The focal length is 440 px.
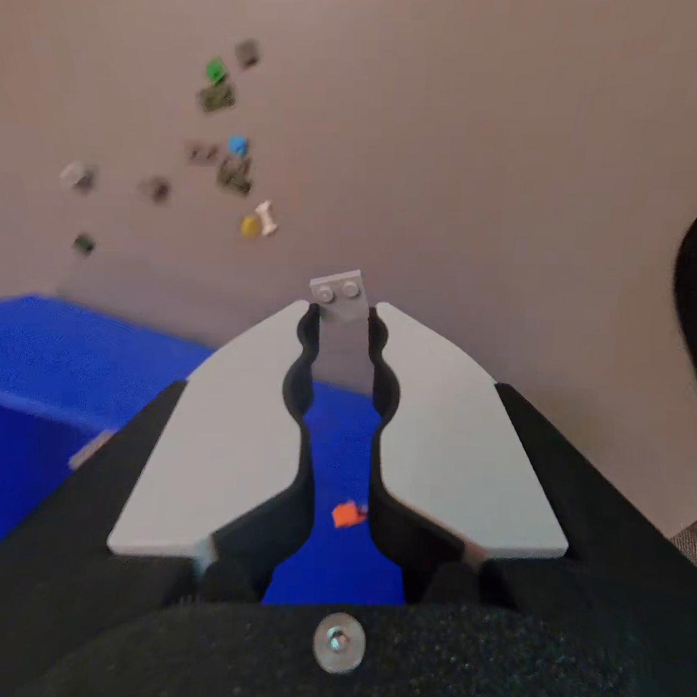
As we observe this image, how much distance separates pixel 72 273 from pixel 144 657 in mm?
263

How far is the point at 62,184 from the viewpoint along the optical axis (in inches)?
9.37

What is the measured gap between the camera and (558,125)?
7.68 inches

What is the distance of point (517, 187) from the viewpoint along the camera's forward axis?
20.7 centimetres

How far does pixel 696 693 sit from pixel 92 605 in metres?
0.071

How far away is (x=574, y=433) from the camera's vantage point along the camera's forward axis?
0.821 ft

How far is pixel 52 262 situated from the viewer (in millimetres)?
256

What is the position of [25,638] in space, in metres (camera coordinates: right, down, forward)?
(-0.038, 0.034, 0.053)

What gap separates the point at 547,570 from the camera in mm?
61

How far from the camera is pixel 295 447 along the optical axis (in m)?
0.079

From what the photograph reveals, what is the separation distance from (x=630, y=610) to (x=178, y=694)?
0.180ft

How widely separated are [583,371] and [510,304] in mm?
55

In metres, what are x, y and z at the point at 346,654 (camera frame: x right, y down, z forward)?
(0.000, 0.036, 0.052)

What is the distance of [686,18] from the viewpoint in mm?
175

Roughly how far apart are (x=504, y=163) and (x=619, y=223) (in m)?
0.061

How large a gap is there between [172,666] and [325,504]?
0.255 m

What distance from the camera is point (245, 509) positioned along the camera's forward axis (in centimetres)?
6.8

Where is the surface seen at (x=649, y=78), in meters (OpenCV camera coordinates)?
(0.128, -0.114, 0.184)
